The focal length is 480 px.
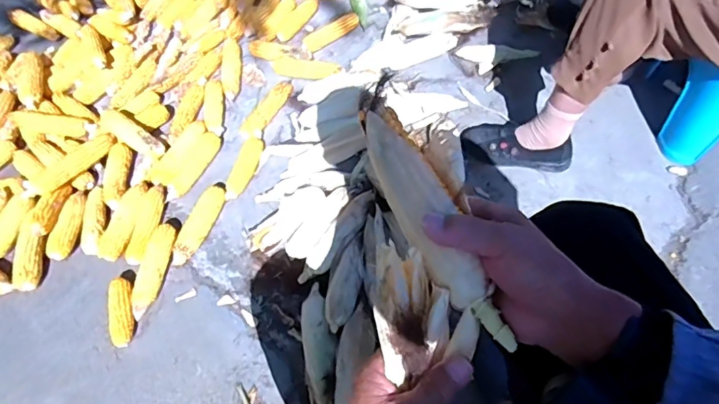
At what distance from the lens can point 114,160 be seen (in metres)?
1.185

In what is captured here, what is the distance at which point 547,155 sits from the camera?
109.6 cm

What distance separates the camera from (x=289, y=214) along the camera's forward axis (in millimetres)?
1048

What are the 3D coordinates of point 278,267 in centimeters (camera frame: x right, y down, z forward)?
(-17.1, 13.9, 102.5)

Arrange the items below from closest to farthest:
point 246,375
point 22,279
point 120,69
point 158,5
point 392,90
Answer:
point 246,375
point 22,279
point 392,90
point 120,69
point 158,5

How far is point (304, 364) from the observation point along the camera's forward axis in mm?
912

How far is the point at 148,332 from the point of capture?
965 mm

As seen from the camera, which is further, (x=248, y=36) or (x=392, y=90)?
(x=248, y=36)

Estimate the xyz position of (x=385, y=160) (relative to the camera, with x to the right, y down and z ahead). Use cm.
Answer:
(2.3, -3.6, 41.9)

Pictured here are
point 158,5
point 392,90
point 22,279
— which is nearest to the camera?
point 22,279

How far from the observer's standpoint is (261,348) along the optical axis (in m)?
0.947

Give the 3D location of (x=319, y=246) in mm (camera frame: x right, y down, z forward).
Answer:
(-83, 93, 1009)

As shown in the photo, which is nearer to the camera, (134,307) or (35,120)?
(134,307)

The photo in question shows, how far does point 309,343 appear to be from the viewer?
0.895m

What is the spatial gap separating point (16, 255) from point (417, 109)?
3.155 ft

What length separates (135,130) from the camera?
3.922 feet

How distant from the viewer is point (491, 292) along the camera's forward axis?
37.9 centimetres

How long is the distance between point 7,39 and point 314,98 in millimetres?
1007

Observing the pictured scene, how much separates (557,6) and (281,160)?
0.987 metres

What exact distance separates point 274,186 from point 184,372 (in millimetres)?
446

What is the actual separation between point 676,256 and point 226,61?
1239mm

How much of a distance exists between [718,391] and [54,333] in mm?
1107

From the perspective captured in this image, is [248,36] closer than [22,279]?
No
